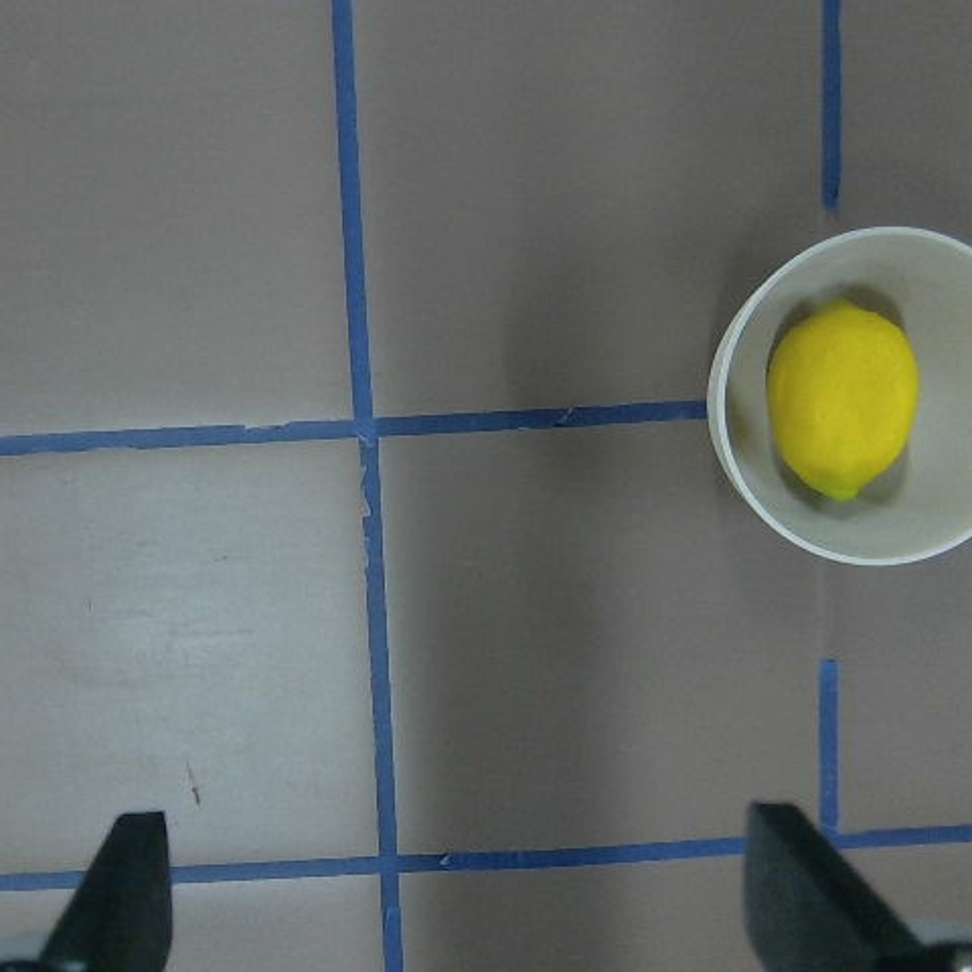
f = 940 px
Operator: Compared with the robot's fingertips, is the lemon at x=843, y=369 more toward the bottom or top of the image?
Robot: top
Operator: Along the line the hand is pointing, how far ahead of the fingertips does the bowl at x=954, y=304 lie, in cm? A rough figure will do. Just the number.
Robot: 29
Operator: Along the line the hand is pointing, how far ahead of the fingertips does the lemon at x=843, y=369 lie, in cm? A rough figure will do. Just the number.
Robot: 28
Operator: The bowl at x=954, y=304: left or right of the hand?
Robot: right
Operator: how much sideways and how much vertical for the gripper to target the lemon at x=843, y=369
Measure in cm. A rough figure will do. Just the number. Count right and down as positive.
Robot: [20, -8]
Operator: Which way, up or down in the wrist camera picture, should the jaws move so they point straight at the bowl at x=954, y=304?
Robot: up
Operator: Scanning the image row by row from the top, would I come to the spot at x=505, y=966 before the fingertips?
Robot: no
